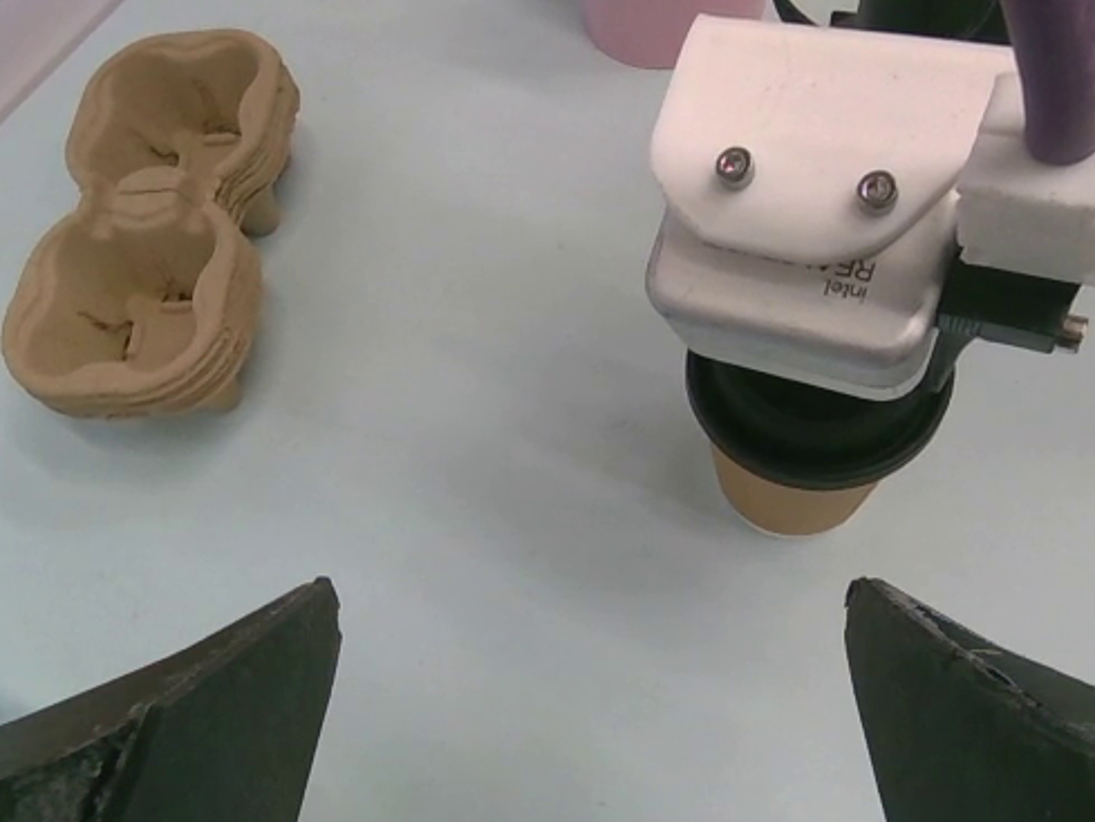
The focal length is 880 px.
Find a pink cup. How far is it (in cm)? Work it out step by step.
Pixel: (643, 5)
Edges: (585, 13), (762, 13)
Size in the image = 762 - 585 = 177 px
Real size ≈ 9.7 cm
Depth = focal length * real size / size in the image = 880 * 9.7 / 177 = 48.2 cm
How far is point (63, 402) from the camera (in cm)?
37.6
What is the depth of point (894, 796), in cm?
12.7
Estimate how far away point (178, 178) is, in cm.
40.7
